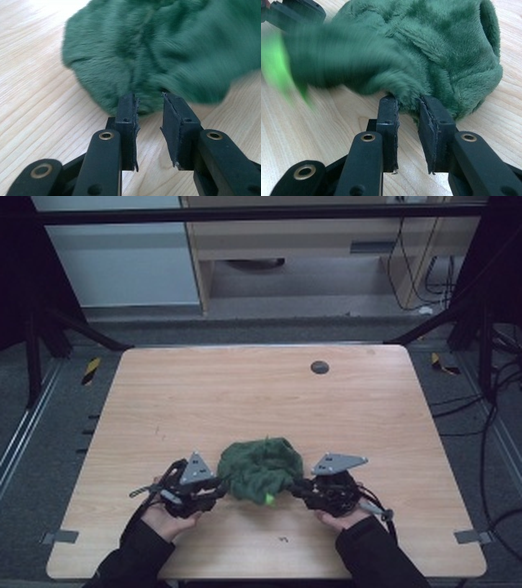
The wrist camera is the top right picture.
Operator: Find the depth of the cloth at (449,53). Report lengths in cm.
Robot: Around 11.3 centimeters.
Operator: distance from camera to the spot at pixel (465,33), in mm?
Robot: The spot at pixel (465,33) sits about 111 millimeters away.
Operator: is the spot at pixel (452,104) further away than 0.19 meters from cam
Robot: no
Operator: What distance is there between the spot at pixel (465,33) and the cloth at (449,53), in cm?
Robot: It comes to 1.5 centimeters.
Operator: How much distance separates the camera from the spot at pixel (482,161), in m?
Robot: Roughly 0.055 meters from the viewpoint.
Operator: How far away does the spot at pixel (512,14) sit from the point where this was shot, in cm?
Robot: 22.1 centimeters.
